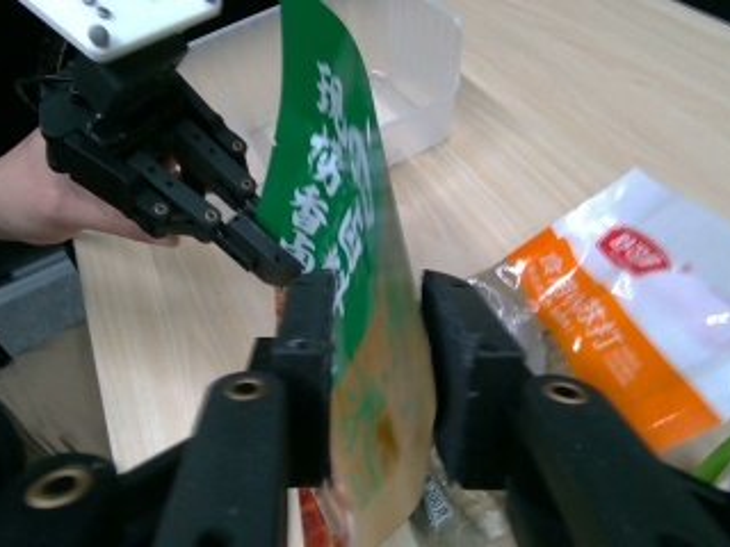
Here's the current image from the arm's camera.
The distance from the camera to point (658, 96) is 422 millimeters.
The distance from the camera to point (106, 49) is 182 millimeters.
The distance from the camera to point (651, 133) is 399 millimeters.
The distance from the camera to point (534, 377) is 74 millimeters.
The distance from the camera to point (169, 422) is 305 millimeters.
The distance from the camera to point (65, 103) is 213 millimeters.
